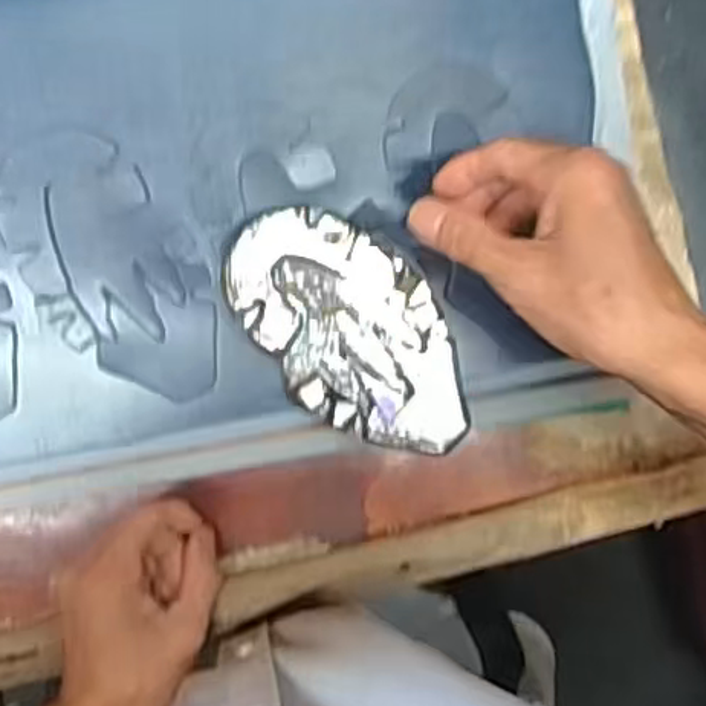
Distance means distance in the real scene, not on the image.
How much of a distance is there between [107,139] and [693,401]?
32.5cm

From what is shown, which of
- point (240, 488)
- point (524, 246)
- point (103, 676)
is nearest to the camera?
point (524, 246)

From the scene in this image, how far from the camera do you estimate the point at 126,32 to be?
50.0 centimetres

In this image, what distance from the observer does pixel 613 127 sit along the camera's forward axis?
530 mm

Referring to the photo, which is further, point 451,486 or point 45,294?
point 451,486

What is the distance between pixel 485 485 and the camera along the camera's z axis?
22.96 inches

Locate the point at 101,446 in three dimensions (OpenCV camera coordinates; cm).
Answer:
(-13.8, 5.2, 52.4)

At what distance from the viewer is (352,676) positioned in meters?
0.407

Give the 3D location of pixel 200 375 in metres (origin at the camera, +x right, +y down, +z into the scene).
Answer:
(-0.084, 0.012, 0.524)

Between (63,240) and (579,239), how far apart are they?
0.277 metres

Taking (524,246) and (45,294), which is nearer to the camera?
(524,246)

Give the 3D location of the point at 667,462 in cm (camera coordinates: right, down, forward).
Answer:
(20.2, 7.0, 59.6)

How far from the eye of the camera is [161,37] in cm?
50.2

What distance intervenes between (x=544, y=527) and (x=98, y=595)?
264 millimetres

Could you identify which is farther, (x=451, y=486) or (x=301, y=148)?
(x=451, y=486)

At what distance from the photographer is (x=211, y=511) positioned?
0.572 m

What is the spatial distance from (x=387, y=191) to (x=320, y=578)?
22.6 cm

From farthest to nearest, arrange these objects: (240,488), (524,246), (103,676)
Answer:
(240,488), (103,676), (524,246)

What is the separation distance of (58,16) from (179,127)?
0.080 meters

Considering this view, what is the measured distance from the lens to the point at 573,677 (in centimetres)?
150.4

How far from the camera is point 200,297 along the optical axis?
0.520 metres

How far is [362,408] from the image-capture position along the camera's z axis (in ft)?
1.680

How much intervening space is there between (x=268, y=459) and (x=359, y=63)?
23.7cm
